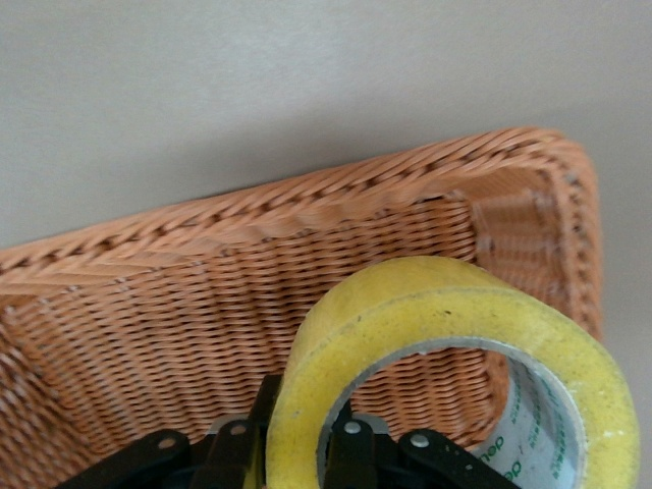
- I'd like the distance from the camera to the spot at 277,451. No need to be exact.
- 12 centimetres
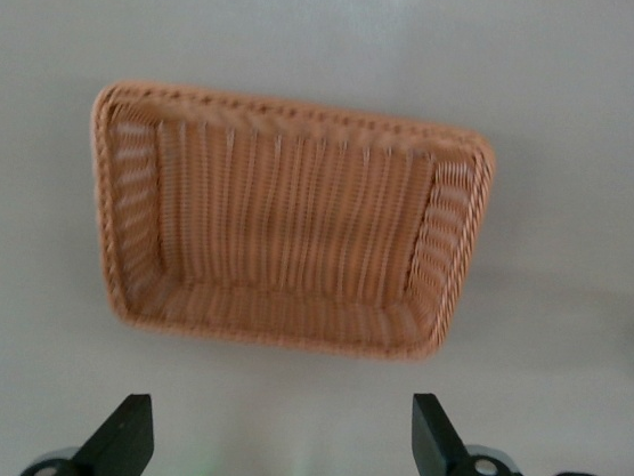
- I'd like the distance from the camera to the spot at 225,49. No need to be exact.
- 40 centimetres
